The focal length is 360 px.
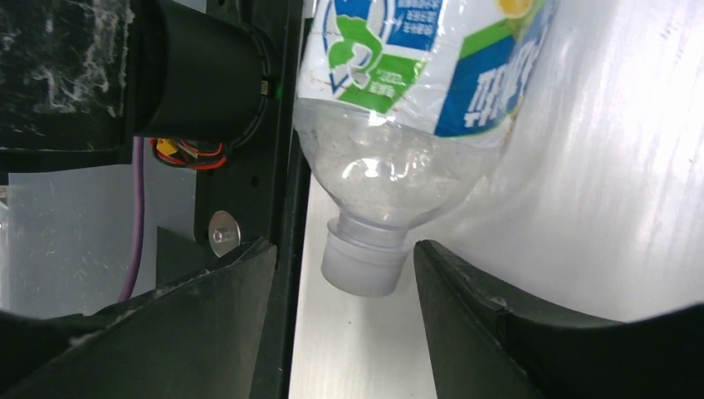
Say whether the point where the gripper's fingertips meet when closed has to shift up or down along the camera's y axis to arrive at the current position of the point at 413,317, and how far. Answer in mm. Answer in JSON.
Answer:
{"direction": "down", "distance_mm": 36}

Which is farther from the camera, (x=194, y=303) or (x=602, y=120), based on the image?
(x=602, y=120)

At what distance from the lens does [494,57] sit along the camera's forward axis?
0.286 feet

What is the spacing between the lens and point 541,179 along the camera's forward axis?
0.131m

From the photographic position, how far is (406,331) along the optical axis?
0.164 metres

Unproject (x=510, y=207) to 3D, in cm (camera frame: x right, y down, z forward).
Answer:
(6.2, 0.4, 13.7)

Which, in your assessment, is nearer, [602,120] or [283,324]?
[602,120]

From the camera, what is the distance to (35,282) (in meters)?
0.430

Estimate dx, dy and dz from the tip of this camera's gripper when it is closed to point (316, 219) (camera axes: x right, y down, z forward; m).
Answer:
(-0.015, -0.007, 0.040)

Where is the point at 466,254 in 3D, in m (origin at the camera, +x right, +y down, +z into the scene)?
(0.048, 0.023, 0.147)

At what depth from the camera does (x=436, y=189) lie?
0.105m

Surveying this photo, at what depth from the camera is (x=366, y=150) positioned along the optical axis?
0.334 feet

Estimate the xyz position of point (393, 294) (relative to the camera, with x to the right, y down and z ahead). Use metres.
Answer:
(0.020, 0.045, 0.167)

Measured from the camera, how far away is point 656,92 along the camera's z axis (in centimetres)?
11.2

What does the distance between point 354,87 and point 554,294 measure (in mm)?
104

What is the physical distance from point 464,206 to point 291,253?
9.8cm

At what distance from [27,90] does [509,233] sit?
16.4 cm

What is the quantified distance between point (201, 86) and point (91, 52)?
0.049 metres

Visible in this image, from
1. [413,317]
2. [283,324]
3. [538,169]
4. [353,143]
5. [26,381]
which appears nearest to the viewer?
[26,381]

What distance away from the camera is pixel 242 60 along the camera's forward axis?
6.68 inches

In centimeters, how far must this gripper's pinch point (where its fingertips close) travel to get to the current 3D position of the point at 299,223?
5.4

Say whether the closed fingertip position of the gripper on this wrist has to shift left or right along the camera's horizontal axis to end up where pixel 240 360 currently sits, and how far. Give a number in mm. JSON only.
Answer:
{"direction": "left", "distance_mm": 30}

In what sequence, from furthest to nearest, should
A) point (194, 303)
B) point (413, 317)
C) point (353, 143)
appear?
point (413, 317), point (353, 143), point (194, 303)

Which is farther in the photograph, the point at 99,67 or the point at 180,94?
the point at 180,94

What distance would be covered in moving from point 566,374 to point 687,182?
0.097 metres

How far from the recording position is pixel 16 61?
97mm

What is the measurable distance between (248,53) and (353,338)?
15.0cm
